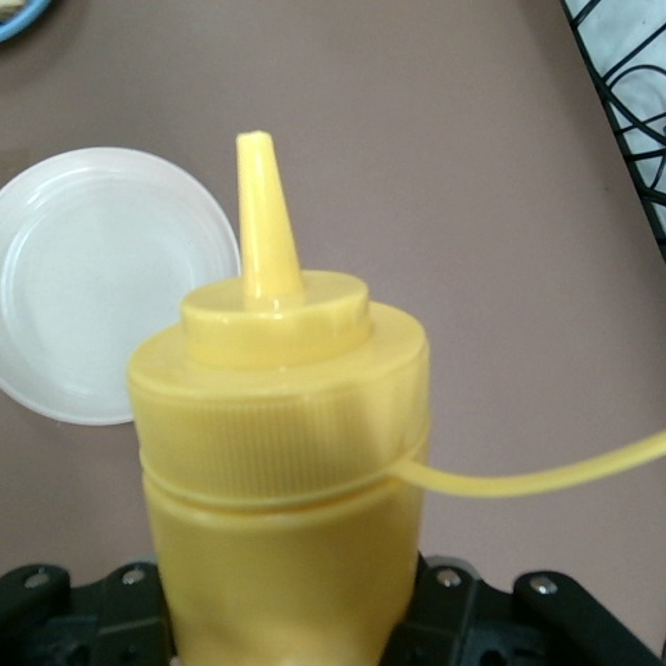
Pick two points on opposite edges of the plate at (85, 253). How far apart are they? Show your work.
True span ≈ 19.8 cm
Edges: (3, 389), (168, 162)
Apparent span = √((168 − 3)² + (389 − 162)²) = 281 px
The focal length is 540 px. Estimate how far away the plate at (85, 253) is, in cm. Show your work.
Distance from the camera = focal length × true span / apparent span = 540 × 19.8 / 281 = 38.0 cm
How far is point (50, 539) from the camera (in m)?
0.389
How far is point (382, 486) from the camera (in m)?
0.089
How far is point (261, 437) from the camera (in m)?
0.078
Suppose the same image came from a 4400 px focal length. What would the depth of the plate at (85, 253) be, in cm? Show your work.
Distance from the camera = focal length × true span / apparent span = 4400 × 19.8 / 281 = 310.0 cm
